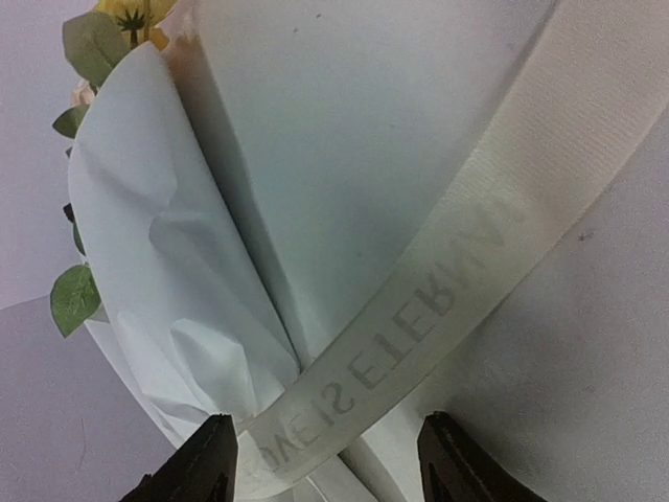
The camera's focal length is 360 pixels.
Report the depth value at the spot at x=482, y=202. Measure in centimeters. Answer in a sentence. The estimated depth of the spot at x=482, y=202 from the camera is 6.7 cm.
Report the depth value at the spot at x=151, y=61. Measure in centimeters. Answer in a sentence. The estimated depth of the spot at x=151, y=61 from the camera is 14.6 cm.
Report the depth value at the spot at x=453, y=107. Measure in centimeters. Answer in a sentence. The estimated depth of the spot at x=453, y=107 from the camera is 6.7 cm.
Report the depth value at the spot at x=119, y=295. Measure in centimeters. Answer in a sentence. The estimated depth of the spot at x=119, y=295 from the camera is 13.1 cm.
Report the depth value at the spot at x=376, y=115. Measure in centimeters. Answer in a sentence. The estimated depth of the spot at x=376, y=115 from the camera is 8.5 cm.
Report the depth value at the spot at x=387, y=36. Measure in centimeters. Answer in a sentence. The estimated depth of the spot at x=387, y=36 from the camera is 7.4 cm.
